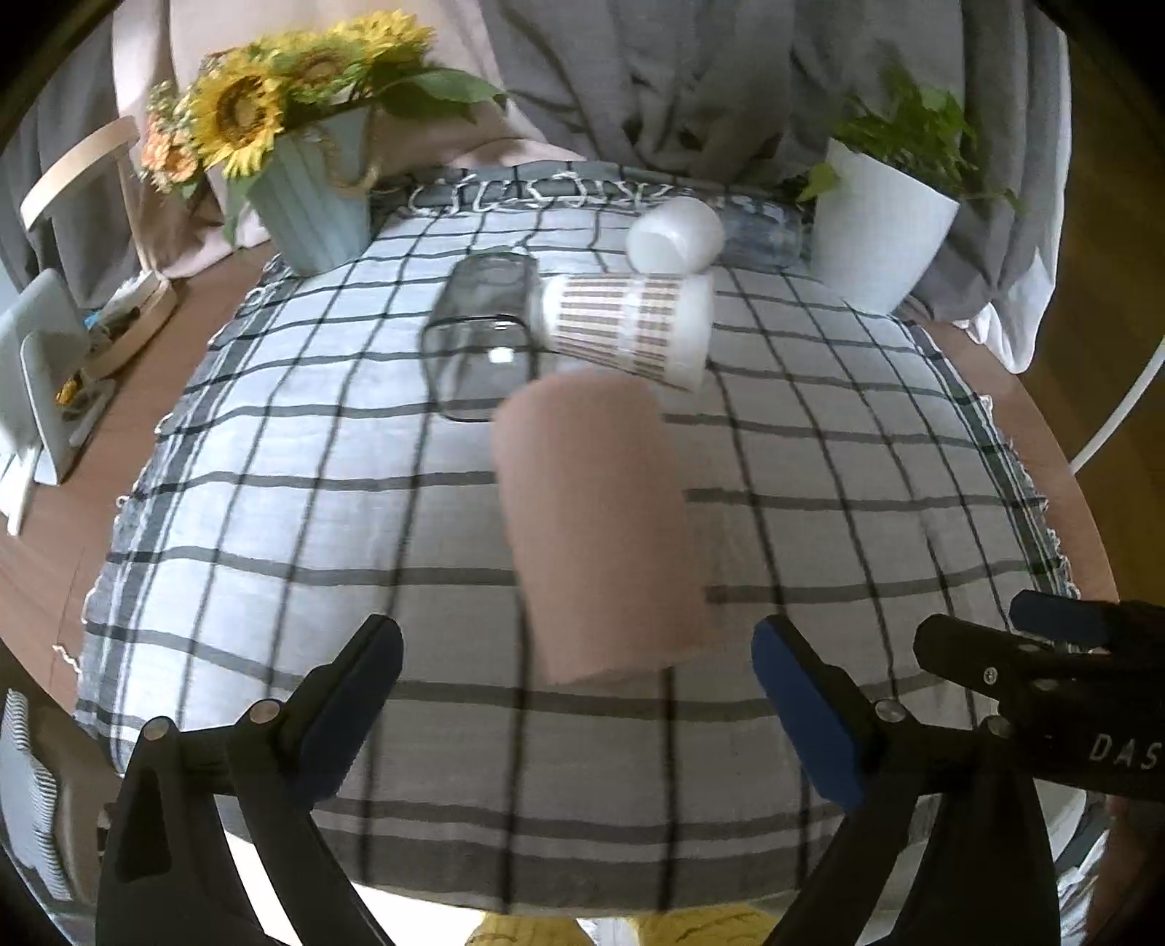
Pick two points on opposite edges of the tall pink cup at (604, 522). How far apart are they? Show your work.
Real size ≈ 6.8 cm
Endpoints: (509, 543), (685, 505)
Size in pixels = √((685 − 509)² + (543 − 505)²) = 180 px
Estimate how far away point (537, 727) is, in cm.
16.0
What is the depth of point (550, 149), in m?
0.436
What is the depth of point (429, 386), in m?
0.262
